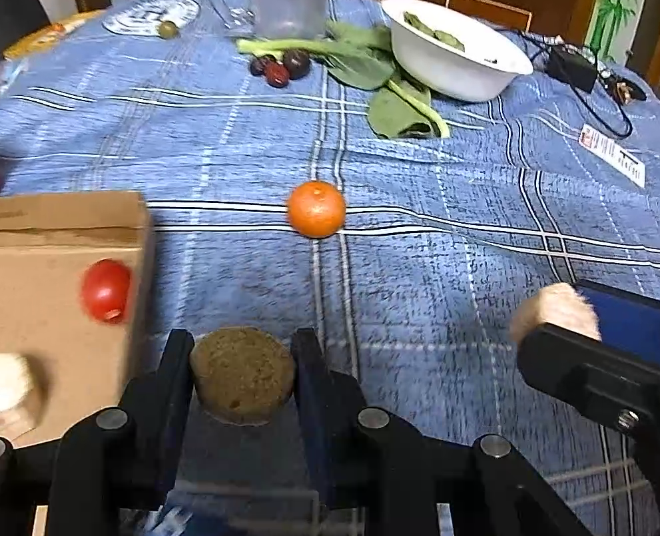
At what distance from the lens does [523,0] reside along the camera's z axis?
2.276 ft

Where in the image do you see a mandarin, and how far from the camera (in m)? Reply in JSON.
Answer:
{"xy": [316, 210], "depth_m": 0.217}

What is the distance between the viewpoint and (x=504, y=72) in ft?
0.95

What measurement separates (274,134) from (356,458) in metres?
0.25

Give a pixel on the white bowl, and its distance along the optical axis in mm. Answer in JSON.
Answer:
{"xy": [455, 55], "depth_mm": 281}

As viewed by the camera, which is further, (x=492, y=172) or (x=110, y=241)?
(x=492, y=172)

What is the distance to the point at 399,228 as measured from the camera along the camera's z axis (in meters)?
0.24

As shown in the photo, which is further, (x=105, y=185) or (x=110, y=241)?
(x=105, y=185)

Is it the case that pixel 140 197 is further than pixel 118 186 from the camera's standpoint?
No

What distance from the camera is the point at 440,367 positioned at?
191mm

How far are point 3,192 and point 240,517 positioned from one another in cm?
26.8

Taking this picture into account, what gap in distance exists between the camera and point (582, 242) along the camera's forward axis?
0.25 meters

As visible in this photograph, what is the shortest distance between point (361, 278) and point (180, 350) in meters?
0.13

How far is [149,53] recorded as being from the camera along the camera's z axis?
349 millimetres

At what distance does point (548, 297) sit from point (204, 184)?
20.3cm

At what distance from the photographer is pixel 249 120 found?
291mm

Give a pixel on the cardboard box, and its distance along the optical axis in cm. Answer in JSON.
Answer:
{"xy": [15, 215], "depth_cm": 17.8}

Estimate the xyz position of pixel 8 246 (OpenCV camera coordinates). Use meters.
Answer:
(-0.192, -0.010, 0.193)

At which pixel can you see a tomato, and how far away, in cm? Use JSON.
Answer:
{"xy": [106, 289], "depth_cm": 16.3}

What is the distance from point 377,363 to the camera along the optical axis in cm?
18.9

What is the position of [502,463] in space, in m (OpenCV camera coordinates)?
(0.036, 0.038, 0.070)
